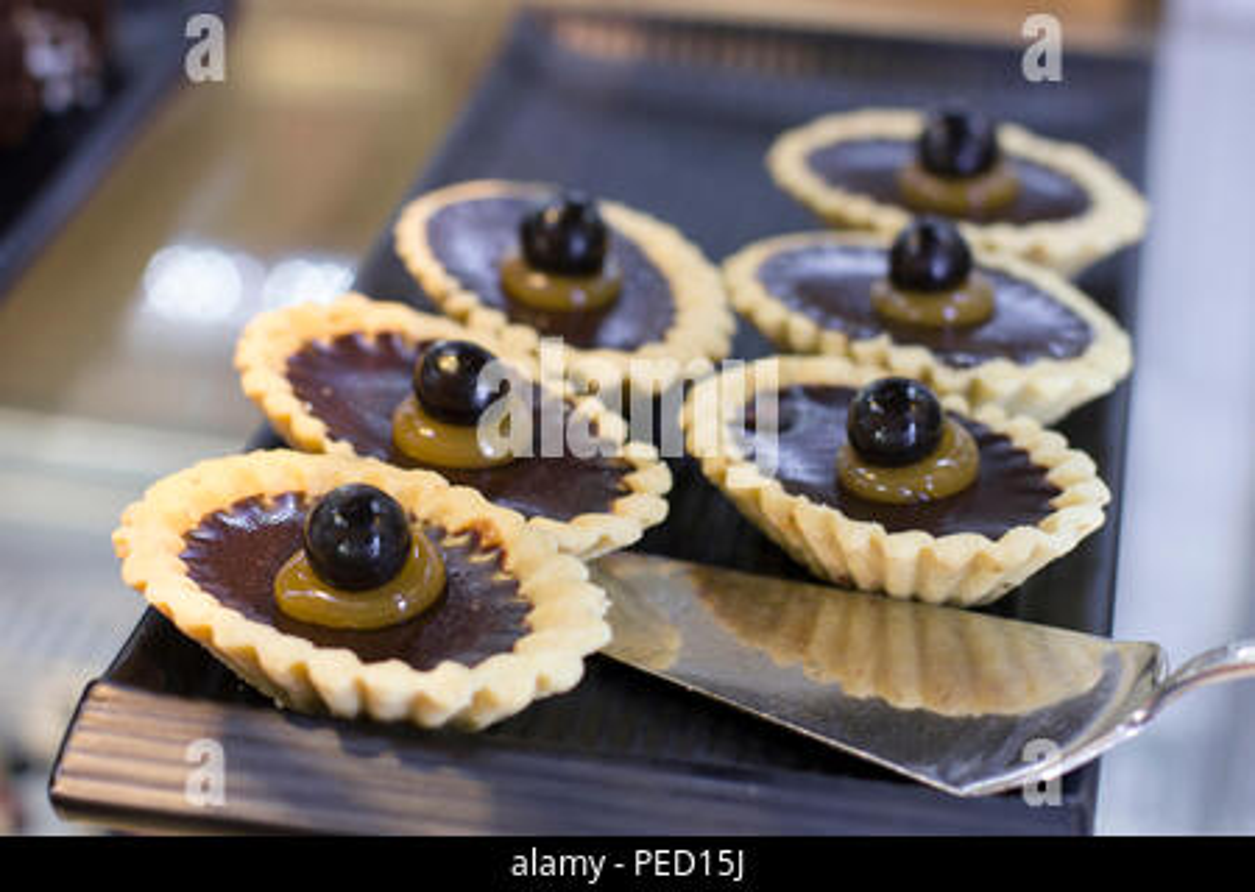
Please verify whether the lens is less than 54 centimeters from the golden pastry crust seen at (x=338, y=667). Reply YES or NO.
YES
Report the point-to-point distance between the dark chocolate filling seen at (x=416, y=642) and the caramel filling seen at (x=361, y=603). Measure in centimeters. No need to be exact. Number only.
1
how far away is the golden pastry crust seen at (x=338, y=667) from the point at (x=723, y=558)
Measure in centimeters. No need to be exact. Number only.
9
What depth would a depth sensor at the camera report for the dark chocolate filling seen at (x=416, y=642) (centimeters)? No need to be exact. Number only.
41
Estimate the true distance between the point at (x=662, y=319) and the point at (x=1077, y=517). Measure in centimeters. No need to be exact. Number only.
10
